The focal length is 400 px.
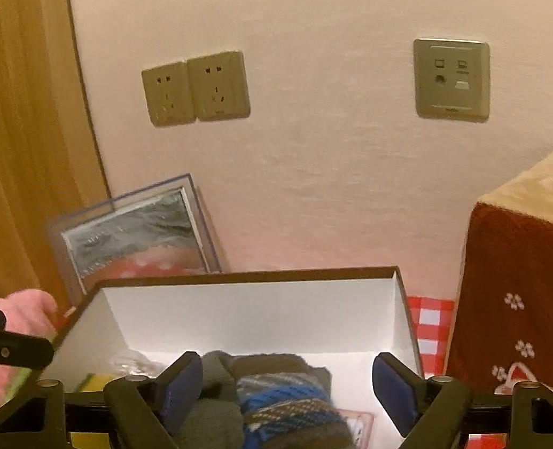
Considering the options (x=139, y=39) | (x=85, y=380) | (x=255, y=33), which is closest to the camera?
(x=85, y=380)

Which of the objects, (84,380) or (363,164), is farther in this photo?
(363,164)

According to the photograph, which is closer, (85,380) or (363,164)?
(85,380)

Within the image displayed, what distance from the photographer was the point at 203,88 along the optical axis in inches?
20.53

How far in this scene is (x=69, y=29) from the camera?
1.801 feet

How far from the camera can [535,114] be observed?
0.37 metres

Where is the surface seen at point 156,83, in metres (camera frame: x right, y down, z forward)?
(-0.176, -0.211, 0.546)

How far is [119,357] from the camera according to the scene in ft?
1.50

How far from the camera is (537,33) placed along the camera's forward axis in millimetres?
329

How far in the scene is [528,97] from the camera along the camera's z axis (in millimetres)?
364

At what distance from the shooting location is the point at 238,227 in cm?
60.7

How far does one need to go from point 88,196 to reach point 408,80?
0.54 m

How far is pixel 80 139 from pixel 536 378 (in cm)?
69.9

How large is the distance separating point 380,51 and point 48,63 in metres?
0.49

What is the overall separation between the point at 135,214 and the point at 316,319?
29.1 centimetres

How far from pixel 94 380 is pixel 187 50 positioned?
0.43 meters

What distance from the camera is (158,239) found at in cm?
55.2

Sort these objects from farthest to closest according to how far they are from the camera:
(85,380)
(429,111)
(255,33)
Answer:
(255,33)
(429,111)
(85,380)

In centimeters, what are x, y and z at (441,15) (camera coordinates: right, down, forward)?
(17.6, -23.4, 36.8)

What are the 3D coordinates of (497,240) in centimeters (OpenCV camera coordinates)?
(15.8, 0.9, 25.5)

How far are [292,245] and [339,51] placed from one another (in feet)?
0.92

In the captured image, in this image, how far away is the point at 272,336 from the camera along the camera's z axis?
0.44 meters

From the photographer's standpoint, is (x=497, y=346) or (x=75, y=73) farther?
(x=75, y=73)
